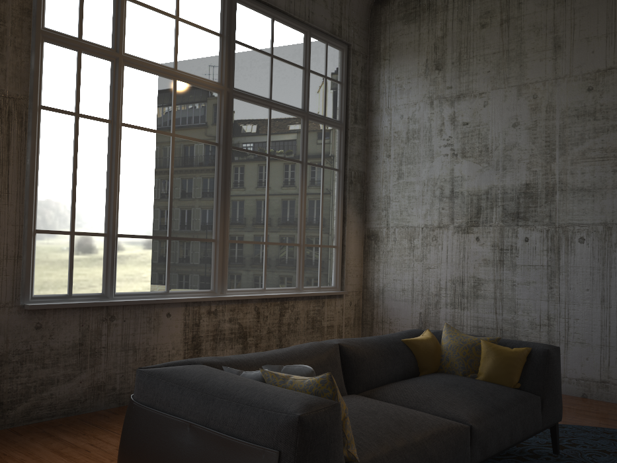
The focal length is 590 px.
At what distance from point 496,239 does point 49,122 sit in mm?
4963

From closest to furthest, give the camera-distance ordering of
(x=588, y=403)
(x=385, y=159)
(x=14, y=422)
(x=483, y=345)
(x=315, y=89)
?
1. (x=483, y=345)
2. (x=14, y=422)
3. (x=588, y=403)
4. (x=315, y=89)
5. (x=385, y=159)

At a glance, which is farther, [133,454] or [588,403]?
[588,403]

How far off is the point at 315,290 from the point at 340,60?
3124mm

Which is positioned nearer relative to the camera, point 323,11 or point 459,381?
point 459,381

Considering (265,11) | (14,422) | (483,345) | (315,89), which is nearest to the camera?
(483,345)

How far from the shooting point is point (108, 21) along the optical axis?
213 inches

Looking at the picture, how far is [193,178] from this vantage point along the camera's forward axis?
20.0 feet

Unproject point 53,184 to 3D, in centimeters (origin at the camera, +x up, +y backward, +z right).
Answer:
(39, -500, -216)

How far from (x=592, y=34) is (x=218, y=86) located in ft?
13.5

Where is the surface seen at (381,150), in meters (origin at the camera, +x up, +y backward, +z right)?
(1.12, -8.13, 1.01)

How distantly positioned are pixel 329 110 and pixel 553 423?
4.93 metres

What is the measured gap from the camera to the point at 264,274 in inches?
270

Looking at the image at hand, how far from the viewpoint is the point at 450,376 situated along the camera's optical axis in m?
4.16

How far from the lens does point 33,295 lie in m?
4.86

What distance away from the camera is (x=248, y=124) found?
671 centimetres

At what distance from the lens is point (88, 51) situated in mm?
5238

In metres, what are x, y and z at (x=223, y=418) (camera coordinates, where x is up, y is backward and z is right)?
(-0.81, -2.54, -0.37)

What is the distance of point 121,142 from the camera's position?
5483 millimetres

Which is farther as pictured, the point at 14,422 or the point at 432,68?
the point at 432,68

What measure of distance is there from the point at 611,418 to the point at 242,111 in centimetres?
488

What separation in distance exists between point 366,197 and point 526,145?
231 cm

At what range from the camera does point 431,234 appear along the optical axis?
7550 mm
